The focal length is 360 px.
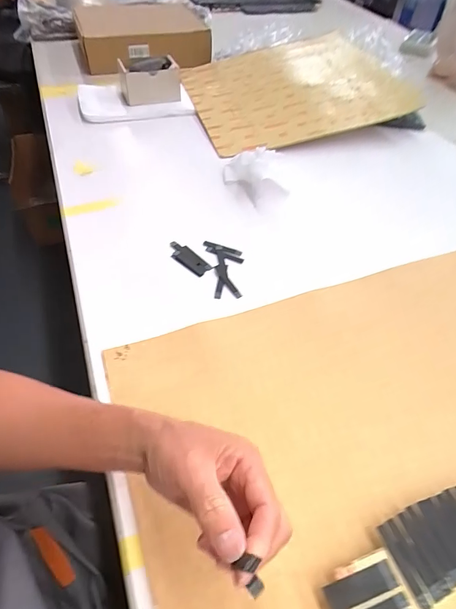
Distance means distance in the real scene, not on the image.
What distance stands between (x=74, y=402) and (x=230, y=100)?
71.4cm

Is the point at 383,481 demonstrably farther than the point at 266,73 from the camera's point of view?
No

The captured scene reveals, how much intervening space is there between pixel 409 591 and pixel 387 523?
4.6cm

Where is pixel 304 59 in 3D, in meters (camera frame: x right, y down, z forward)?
(0.177, -0.563, 0.830)

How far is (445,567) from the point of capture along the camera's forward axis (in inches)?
11.48

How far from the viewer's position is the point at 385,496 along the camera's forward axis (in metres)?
0.327

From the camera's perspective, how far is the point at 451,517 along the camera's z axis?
1.033ft

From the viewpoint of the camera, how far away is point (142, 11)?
0.941 meters

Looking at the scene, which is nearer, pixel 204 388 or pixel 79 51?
pixel 204 388

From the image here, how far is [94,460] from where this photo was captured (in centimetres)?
29.5

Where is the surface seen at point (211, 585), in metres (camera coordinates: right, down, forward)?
(-0.013, 0.227, 0.291)

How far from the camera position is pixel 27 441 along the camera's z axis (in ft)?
0.960

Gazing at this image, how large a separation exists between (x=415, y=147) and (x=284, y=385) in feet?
2.031

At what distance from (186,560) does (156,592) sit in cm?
3.1

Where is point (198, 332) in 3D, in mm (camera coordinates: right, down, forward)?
(-36, 34, 438)

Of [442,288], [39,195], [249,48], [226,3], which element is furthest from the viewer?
[39,195]

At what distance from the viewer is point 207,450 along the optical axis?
24.7 centimetres

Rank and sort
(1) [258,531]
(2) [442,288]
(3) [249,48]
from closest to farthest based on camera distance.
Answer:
1. (1) [258,531]
2. (2) [442,288]
3. (3) [249,48]

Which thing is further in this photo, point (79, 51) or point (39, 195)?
point (39, 195)

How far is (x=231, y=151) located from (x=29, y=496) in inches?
24.82

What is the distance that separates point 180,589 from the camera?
289 mm

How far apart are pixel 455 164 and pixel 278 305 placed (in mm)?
575

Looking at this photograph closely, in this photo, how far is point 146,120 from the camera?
0.740m
